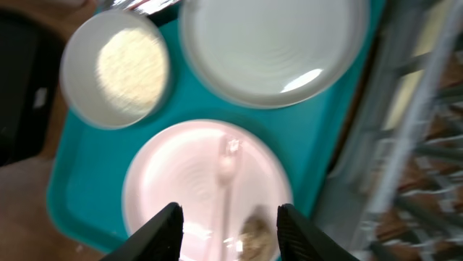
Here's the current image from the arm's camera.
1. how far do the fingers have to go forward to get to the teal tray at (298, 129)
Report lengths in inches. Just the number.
6.3
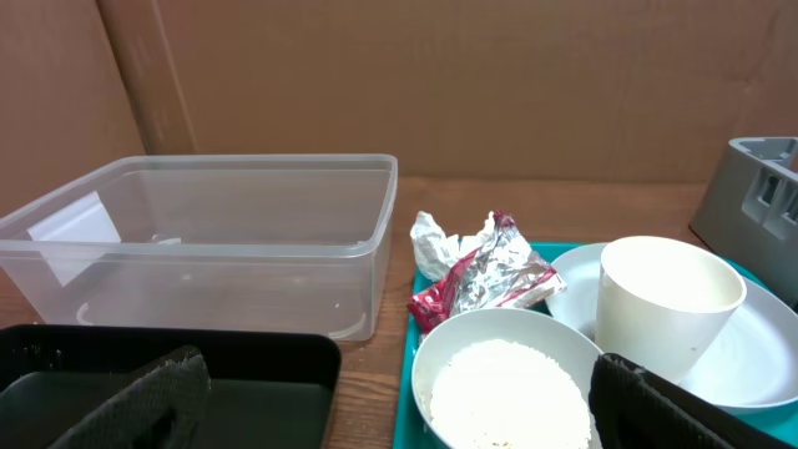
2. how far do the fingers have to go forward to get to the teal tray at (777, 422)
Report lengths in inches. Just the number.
4.1
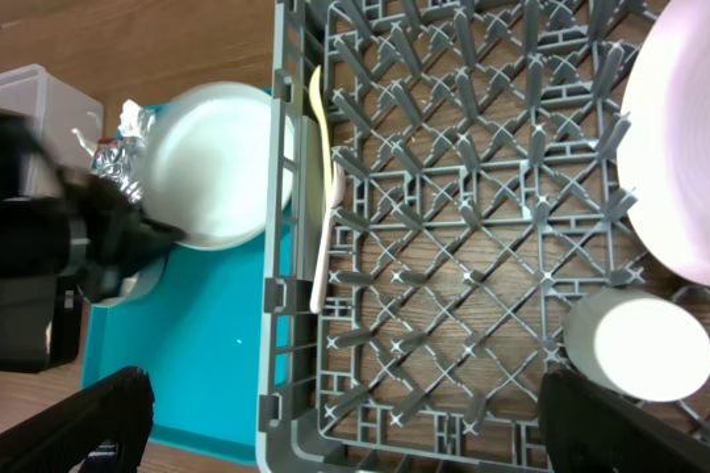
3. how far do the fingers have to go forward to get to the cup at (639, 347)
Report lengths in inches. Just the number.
4.8
